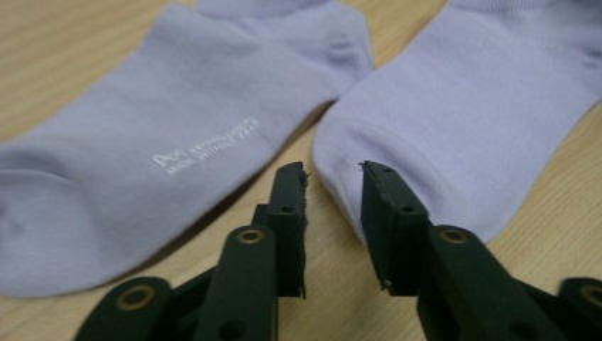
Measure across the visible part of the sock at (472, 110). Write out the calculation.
Actual span ≈ 8.5 cm
Endpoints: (412, 42), (534, 179)
Span in the image = √((534 - 412)² + (179 - 42)²) = 183 px
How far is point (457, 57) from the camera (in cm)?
14.9
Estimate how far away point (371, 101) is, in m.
0.128
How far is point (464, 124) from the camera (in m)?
0.127
